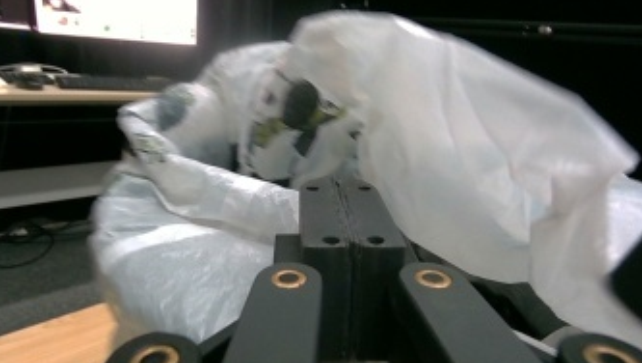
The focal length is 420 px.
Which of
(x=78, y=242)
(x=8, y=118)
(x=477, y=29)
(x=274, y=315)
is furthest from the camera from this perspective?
(x=78, y=242)

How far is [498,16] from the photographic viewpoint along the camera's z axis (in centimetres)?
108.6

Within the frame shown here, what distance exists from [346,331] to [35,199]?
1.875 meters

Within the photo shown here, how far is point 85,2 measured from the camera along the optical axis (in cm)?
149.2

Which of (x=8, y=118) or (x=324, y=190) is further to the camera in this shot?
(x=8, y=118)

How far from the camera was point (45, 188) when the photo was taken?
1593mm

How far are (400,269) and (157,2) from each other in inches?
71.05

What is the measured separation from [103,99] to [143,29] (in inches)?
18.56

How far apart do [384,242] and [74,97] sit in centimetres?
139.8

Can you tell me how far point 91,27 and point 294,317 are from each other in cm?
179.8

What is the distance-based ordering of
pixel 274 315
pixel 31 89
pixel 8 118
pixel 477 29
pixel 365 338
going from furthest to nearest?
pixel 8 118 → pixel 31 89 → pixel 477 29 → pixel 365 338 → pixel 274 315

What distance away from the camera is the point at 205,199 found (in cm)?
16.6

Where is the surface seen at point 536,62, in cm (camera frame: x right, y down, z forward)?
(51.0, -28.1, 102.8)

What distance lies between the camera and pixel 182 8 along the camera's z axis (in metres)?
1.657

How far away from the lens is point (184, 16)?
166.7 centimetres

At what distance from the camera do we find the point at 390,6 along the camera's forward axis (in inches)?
52.09

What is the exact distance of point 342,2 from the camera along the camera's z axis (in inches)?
54.72

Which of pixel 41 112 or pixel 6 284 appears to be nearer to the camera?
pixel 6 284

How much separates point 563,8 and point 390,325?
112.3cm

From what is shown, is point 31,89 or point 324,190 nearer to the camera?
point 324,190

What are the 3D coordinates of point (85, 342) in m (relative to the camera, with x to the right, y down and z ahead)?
(-0.253, 0.173, 0.428)

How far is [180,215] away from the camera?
165 mm

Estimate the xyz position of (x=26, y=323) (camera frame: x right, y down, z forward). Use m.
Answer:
(-0.958, 0.460, 1.281)
